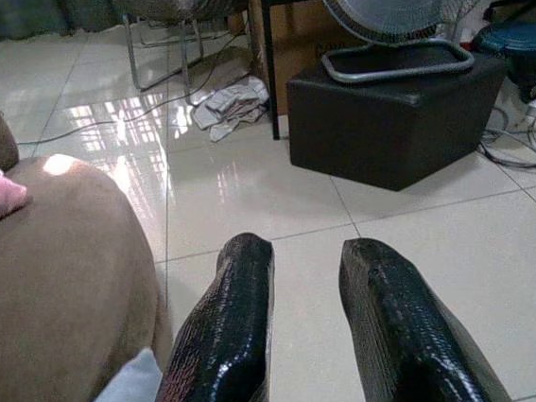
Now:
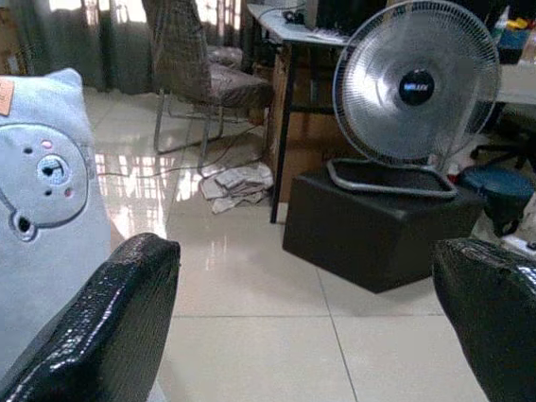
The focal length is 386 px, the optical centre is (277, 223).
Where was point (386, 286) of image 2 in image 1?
[407, 181]
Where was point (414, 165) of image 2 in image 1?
[421, 38]
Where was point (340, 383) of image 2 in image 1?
hidden
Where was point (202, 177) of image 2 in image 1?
[193, 106]
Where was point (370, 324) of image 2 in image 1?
[396, 224]
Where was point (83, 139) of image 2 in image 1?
moved
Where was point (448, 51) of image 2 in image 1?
out of view
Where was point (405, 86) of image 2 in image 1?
out of view
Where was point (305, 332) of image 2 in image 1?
[330, 244]
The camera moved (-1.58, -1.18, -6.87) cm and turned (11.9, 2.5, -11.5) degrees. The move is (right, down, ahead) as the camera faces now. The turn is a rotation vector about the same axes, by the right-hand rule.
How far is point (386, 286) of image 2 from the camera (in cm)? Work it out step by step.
Same point in image 1: (407, 181)
Lens distortion: small
With the camera's turn undone = (407, 181) rotated by (-11.9, -2.5, 11.5) degrees = (387, 286)
Parallax in x = 387 − 386 = 1 px, too small to triangulate
Depth ≈ 117.8 cm
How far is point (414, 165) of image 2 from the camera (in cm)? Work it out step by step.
Same point in image 1: (421, 38)
Lens distortion: small
With the camera's turn undone = (421, 38) rotated by (-11.9, -2.5, 11.5) degrees = (417, 158)
Parallax in y = 158 − 165 = -7 px, too small to triangulate
Depth ≈ 126.7 cm
